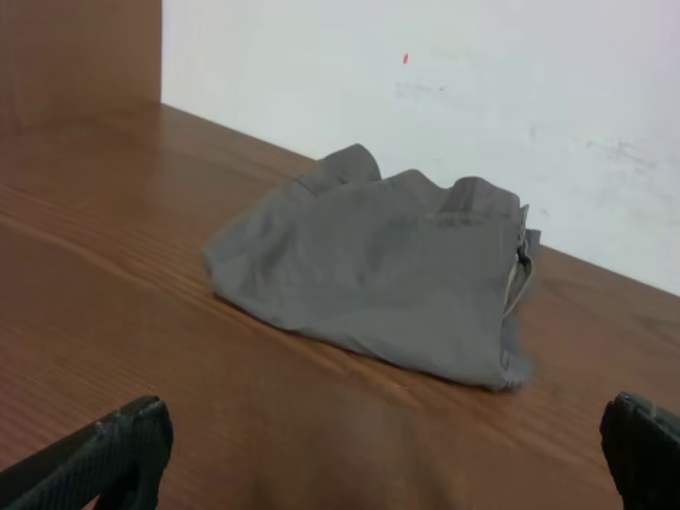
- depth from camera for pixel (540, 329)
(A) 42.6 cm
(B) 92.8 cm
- A
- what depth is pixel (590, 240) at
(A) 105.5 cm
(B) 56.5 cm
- B
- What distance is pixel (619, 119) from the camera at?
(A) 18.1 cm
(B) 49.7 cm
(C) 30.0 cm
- B
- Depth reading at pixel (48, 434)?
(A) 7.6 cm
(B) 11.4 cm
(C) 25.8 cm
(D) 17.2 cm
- C
